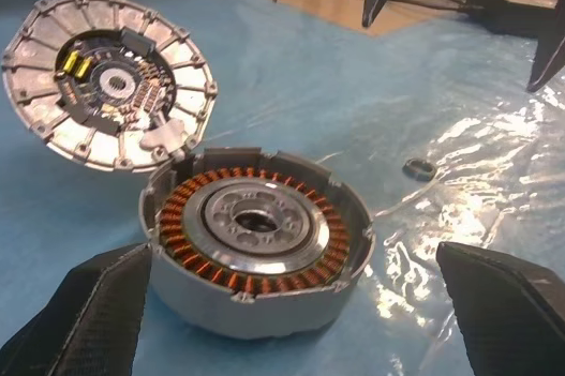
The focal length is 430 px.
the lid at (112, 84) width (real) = 0.090 meters.
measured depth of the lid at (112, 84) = 0.200 meters.
